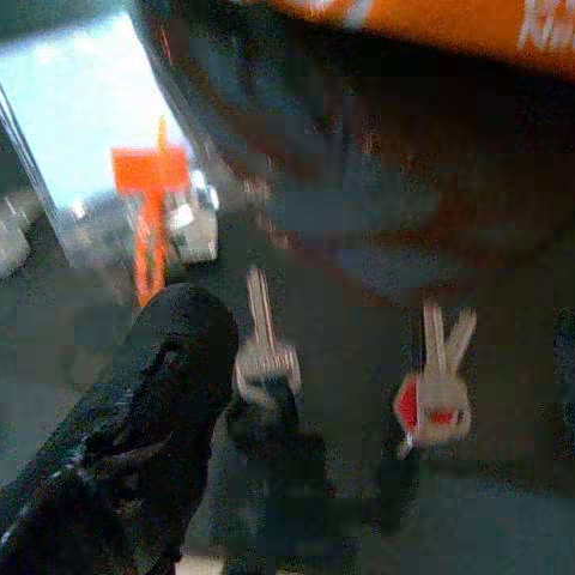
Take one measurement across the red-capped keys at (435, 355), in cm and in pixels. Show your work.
True size ≈ 5.2 cm
Edges: (430, 445), (438, 304)
Size in pixels = sqrt((438 - 430)^2 + (445 - 304)^2) = 141 px
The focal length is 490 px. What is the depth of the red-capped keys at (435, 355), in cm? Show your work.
Distance from the camera = focal length * true size / size in pixels = 490 * 5.2 / 141 = 18.1 cm
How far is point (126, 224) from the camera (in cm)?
17.4
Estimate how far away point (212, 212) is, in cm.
18.2
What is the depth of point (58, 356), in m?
0.16
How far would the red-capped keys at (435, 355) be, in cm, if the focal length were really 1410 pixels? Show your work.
Distance from the camera = focal length * true size / size in pixels = 1410 * 5.2 / 141 = 52.0 cm
